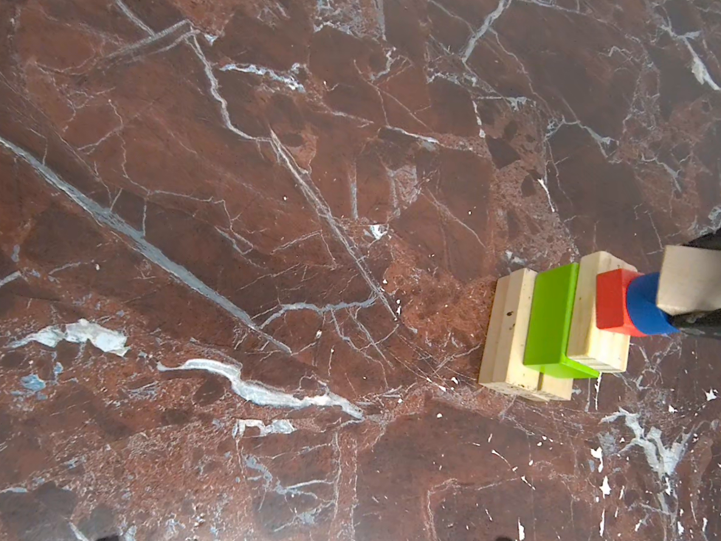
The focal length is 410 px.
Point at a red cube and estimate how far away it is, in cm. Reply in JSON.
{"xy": [613, 321], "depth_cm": 22.0}
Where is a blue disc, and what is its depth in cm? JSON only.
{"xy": [649, 318], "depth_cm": 20.8}
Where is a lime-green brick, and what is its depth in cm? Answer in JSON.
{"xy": [544, 356], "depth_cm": 25.1}
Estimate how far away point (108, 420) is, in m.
0.222
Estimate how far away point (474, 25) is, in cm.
32.5
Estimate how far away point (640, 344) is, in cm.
33.8
